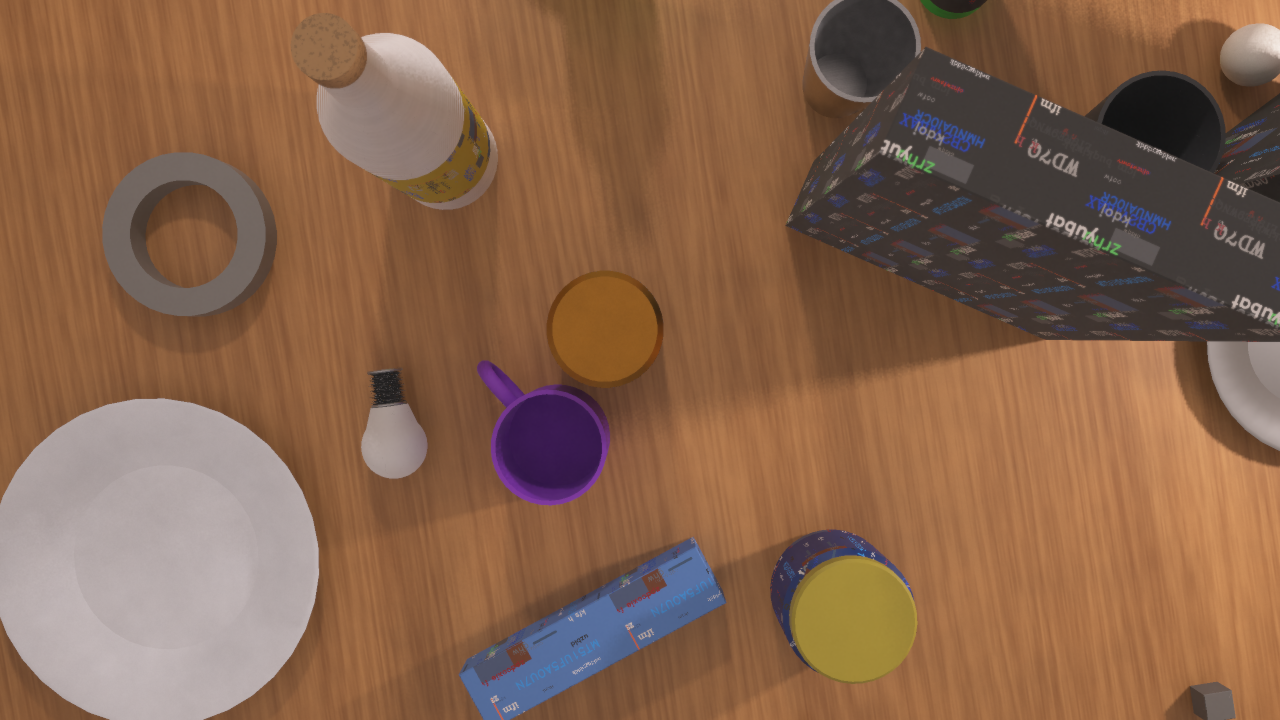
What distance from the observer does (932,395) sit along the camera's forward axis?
0.790 metres

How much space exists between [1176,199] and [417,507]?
53.9cm

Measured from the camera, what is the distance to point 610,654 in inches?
29.79

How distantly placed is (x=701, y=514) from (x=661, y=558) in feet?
0.146

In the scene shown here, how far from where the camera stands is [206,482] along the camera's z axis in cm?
78.9

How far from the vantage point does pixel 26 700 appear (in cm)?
79.7

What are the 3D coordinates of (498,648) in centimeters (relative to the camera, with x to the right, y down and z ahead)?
(-10.1, 20.5, 77.2)

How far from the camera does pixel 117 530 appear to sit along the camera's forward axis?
0.790 metres

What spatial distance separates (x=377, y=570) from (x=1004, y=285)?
478 millimetres

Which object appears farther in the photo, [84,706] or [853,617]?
[84,706]

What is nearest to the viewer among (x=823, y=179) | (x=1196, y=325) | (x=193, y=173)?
(x=1196, y=325)

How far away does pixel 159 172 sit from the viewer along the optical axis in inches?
30.08

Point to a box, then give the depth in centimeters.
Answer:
(592, 633), 75.6 centimeters

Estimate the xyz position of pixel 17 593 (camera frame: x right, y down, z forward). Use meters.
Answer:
(-0.445, 0.167, 0.776)

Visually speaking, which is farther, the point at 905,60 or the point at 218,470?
the point at 218,470

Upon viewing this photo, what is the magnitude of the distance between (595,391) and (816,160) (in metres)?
0.228

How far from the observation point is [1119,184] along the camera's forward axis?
1.559 ft

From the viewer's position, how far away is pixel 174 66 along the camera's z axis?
0.786 metres
